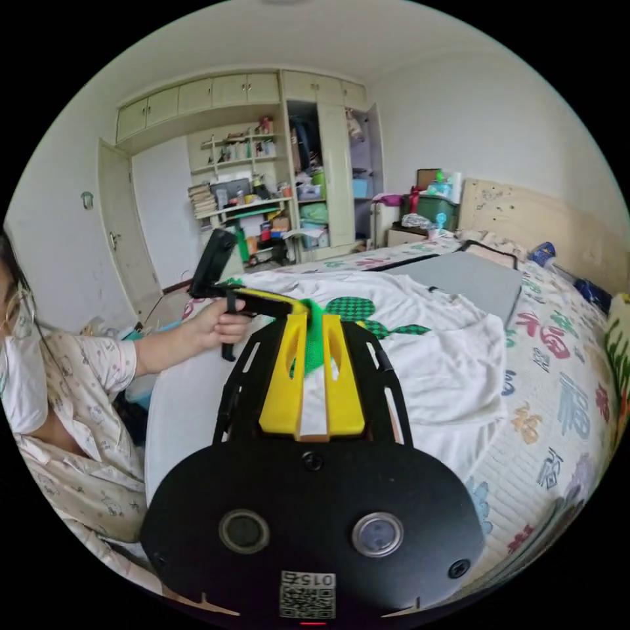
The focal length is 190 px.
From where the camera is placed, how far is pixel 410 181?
3229 millimetres

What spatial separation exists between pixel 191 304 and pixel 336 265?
45.06 inches

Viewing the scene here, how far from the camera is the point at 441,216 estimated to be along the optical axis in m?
2.378

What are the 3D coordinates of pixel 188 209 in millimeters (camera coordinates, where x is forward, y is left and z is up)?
(3644, 3166, 2824)

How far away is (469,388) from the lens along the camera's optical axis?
403mm

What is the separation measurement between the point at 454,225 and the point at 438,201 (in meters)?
0.664

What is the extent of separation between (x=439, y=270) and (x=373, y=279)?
0.624 meters

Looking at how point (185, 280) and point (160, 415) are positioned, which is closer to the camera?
point (160, 415)

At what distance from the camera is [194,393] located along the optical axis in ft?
1.686

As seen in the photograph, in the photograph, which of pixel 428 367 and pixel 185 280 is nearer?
pixel 428 367

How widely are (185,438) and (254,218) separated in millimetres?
4807

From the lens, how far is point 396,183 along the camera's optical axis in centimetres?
356.4

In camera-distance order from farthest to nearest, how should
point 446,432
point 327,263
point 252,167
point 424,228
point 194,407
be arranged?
1. point 252,167
2. point 424,228
3. point 327,263
4. point 194,407
5. point 446,432

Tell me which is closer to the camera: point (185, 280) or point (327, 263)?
point (327, 263)

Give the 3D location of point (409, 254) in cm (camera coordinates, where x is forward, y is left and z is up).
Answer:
(168.9, -99.9, 67.3)

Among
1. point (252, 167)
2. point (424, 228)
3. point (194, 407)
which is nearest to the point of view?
point (194, 407)

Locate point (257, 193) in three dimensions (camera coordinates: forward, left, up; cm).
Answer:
(377.0, 131.5, 305.4)

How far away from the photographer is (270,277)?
4.436 feet

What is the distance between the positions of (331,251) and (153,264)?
16.133 feet

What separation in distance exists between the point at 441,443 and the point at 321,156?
542.2cm

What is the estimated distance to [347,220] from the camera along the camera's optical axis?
4432 millimetres

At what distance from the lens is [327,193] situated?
12.761 feet

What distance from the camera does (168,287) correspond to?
4.334 meters
